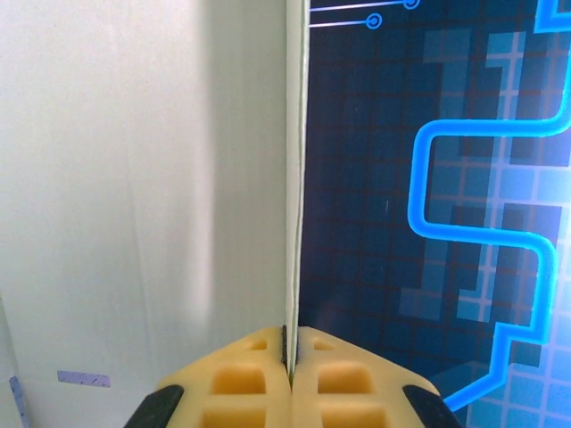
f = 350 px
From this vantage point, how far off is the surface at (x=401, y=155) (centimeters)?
39.8
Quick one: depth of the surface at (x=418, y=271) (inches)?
15.9
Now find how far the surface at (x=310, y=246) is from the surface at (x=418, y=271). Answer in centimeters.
13.2
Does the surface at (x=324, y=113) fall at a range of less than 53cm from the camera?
Yes
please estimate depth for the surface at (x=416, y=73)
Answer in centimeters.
38.6
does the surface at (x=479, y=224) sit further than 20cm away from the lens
Yes
